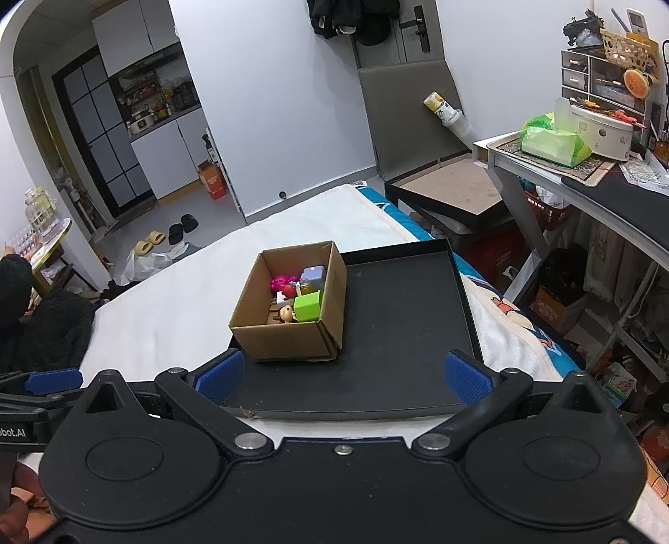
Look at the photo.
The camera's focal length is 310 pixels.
<question>What's the distance from my viewpoint to the black tray at [407, 312]? Give it in centimeters. Number only.</question>
<answer>50.9</answer>
<question>For a 20cm opening, is the cardboard box at [266, 340] narrow enough? True or false?</question>
<answer>true</answer>
<question>What's the camera depth reading for the cardboard box at [266, 340]? Give it in centimeters. Number only.</question>
<answer>44.2</answer>
